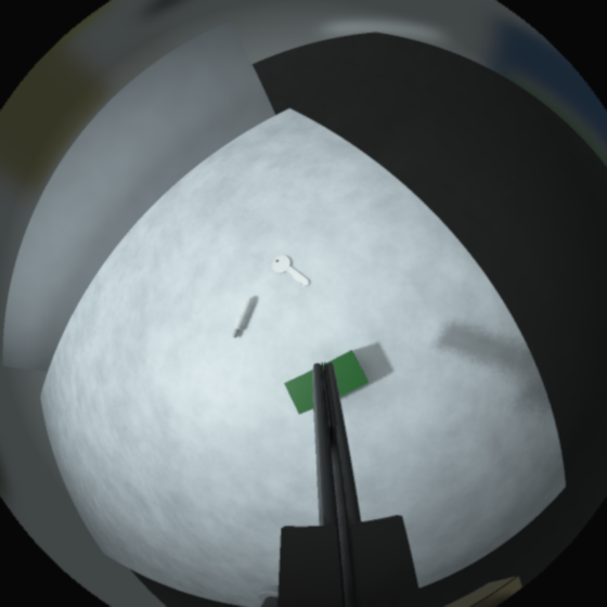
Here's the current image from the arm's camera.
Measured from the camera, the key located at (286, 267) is 25.4 centimetres away.
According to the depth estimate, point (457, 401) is 17.7 centimetres from the camera.
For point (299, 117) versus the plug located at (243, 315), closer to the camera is the plug located at (243, 315).
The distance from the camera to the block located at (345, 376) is 18.7 centimetres.
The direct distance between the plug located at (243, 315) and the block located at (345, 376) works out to 13.1 centimetres.
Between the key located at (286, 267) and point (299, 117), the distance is 32.9 centimetres.
